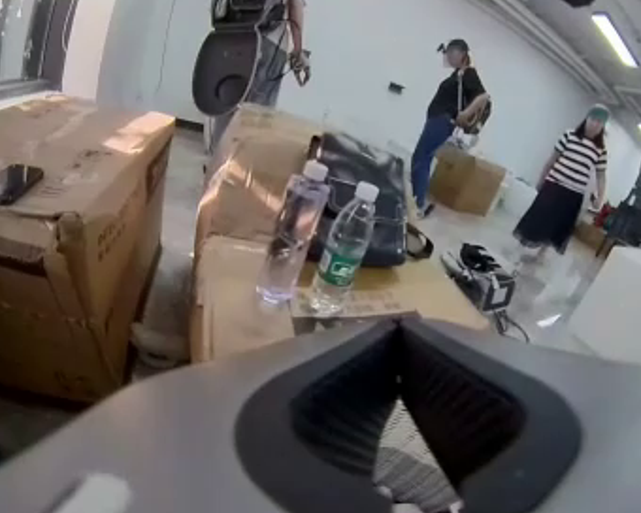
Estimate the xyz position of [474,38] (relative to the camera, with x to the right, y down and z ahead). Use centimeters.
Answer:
(171.4, -251.8, 232.0)

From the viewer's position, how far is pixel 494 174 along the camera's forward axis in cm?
259.9

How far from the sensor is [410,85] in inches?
103.60

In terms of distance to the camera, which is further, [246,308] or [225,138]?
[225,138]

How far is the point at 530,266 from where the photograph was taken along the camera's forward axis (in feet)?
6.531

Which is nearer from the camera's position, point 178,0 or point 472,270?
point 472,270

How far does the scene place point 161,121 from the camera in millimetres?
838

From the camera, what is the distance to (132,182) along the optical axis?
0.554 metres

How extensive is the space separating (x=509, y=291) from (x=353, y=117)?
2.374 meters

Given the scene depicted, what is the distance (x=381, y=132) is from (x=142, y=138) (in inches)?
108.02

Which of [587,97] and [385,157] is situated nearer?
[385,157]

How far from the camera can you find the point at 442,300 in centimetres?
58.2

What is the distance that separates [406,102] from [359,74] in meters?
0.646

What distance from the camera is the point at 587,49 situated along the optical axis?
2.050 metres

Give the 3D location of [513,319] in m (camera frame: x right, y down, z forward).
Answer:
(1.012, 0.396, 1.333)

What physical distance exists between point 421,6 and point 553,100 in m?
2.623

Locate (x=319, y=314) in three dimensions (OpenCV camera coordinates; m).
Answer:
(-0.003, 0.095, 0.485)

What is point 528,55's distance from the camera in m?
2.444

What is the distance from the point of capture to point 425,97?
272.1cm

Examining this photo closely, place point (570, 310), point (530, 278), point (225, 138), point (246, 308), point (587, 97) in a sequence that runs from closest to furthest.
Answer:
point (246, 308) < point (225, 138) < point (570, 310) < point (530, 278) < point (587, 97)

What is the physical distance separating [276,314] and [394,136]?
302.4cm

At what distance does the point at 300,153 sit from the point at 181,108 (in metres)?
2.547

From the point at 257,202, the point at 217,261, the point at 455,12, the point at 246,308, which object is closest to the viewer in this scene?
the point at 246,308
